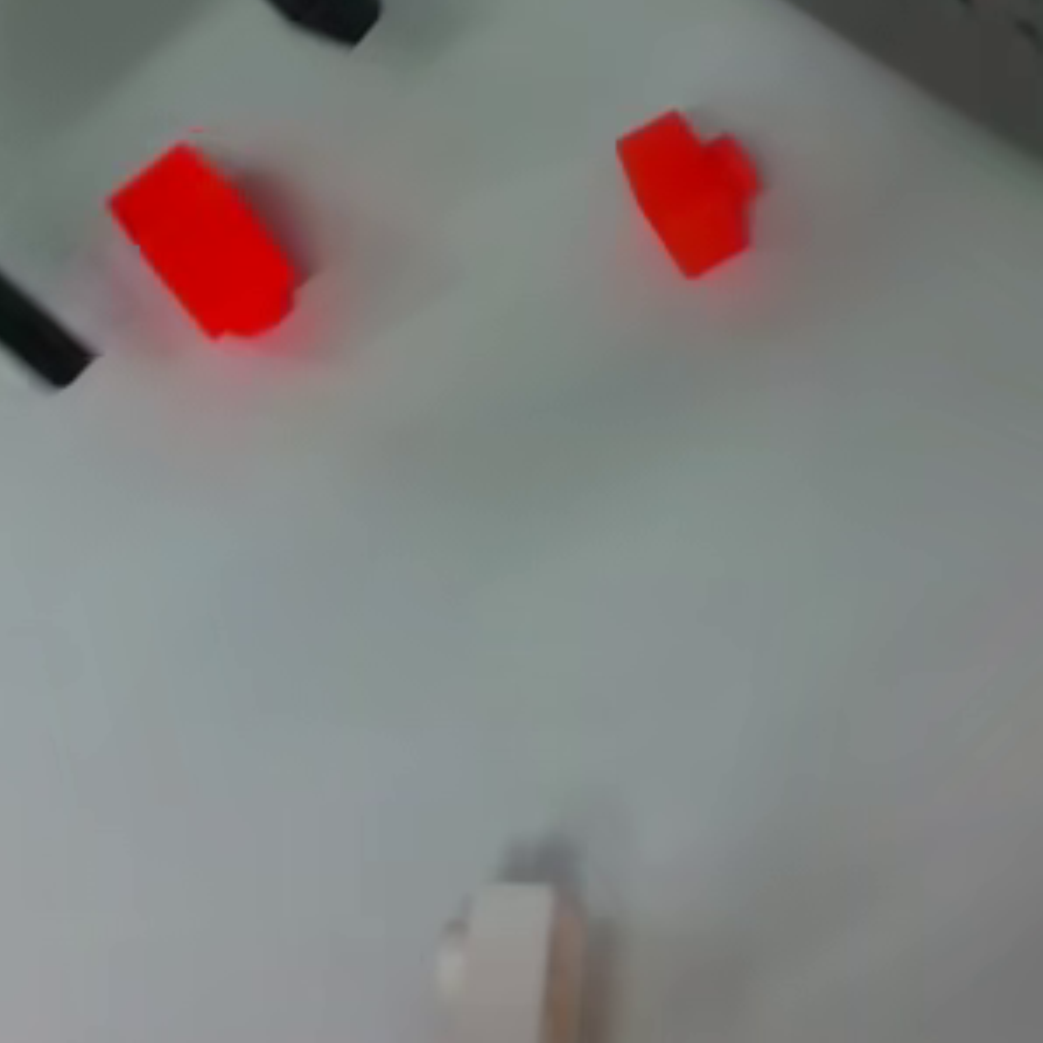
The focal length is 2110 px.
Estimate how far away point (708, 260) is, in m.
0.284
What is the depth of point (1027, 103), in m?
0.253
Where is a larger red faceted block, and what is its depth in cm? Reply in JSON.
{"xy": [176, 211], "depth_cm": 30.7}
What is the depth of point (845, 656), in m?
0.256
